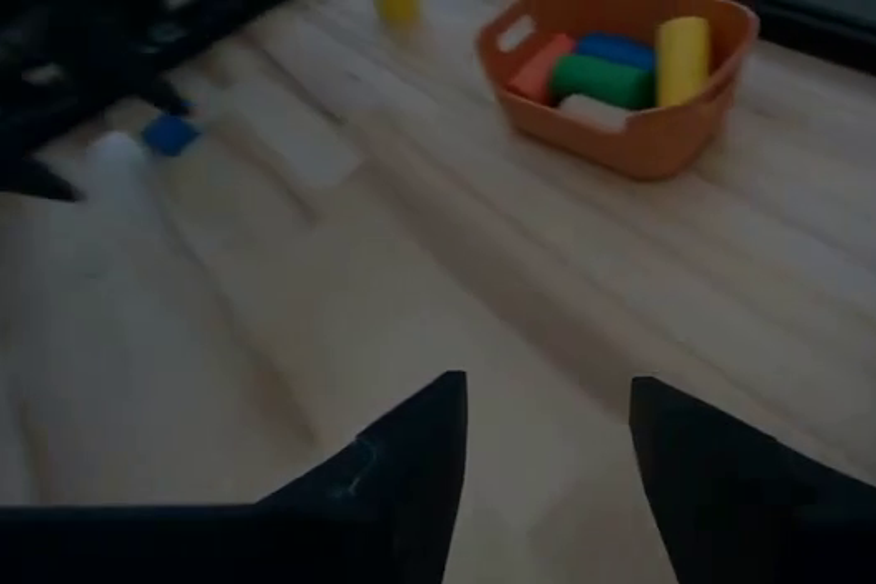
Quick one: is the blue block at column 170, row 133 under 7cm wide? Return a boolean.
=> true
